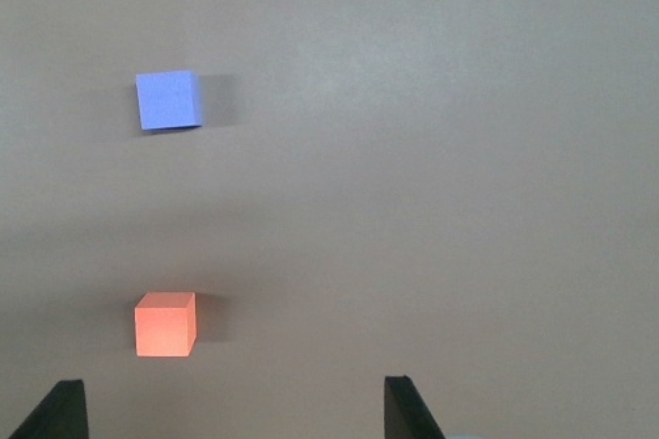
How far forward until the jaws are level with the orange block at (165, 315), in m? 0.416 metres.
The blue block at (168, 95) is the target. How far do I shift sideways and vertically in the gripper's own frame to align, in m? 0.095 metres to the left / 0.131 metres up.
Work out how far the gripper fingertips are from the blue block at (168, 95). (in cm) 43.6 centimetres.
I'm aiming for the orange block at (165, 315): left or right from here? Left.
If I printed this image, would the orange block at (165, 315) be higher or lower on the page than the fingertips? Higher.
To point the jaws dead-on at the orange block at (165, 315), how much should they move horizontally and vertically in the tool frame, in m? 0.106 metres to the left / 0.120 metres down.
